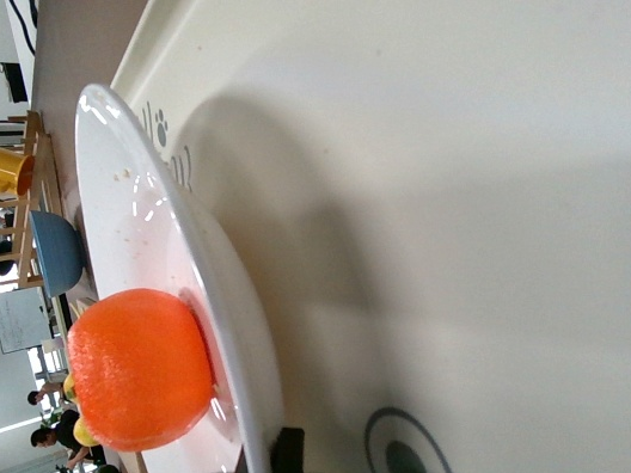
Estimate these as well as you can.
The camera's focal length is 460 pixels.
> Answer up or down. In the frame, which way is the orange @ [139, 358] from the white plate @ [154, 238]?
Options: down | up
down
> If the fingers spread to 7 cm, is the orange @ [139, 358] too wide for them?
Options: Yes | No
No
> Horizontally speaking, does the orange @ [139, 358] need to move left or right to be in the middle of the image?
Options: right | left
right
